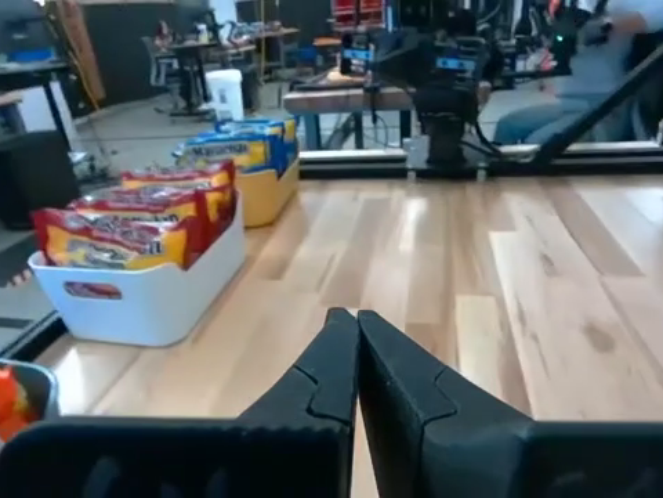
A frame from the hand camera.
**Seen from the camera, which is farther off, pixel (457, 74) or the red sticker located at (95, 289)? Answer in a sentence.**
Out of pixel (457, 74) and the red sticker located at (95, 289), the one further from the camera is pixel (457, 74).

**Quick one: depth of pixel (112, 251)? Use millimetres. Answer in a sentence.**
Pixel (112, 251) appears at a camera distance of 367 millimetres.

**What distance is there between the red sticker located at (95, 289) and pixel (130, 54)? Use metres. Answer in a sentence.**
The actual distance between the red sticker located at (95, 289) and pixel (130, 54) is close to 5.739 metres.

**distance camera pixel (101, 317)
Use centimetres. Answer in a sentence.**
Pixel (101, 317) has a depth from the camera of 38.6 centimetres.

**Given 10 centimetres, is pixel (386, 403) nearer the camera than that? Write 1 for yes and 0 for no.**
1

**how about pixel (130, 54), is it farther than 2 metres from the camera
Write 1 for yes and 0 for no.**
1

